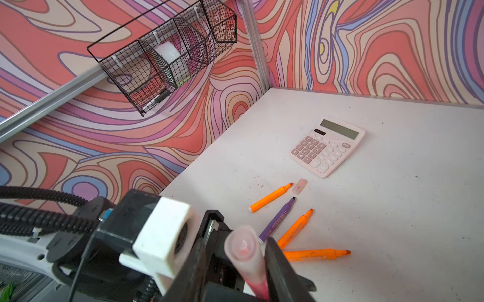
How far and in which direction is the pink calculator from the gripper's fingertips? Give it as x, y, z in centimetres using camera axes x right, y down, z forward.
(24.5, -6.2, 33.3)
